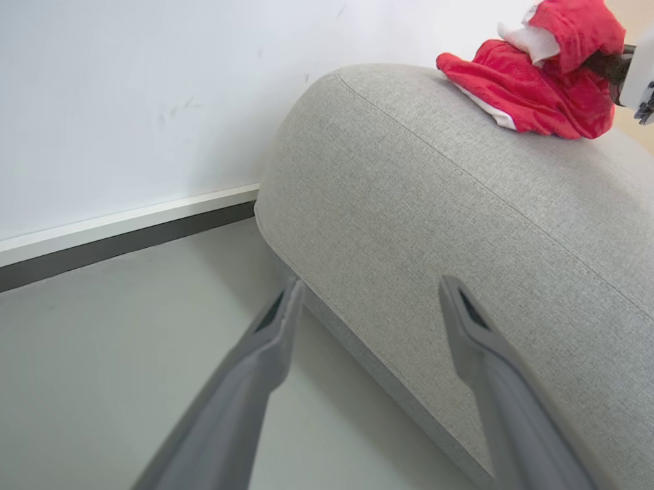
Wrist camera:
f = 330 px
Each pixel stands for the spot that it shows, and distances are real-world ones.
- the point at x=413, y=69 to the point at x=44, y=39 dist: 35.4 cm.
- Distance (the point at x=142, y=241, the point at x=161, y=144): 15.5 cm.
- est. distance the point at x=121, y=192 to the point at x=642, y=74: 57.4 cm.
- less depth (the point at x=161, y=144 vs the point at x=354, y=45): The point at x=161, y=144.
- the point at x=413, y=69 observed depth: 39.4 cm.
- lens-to-point at x=142, y=241 distance: 51.1 cm.
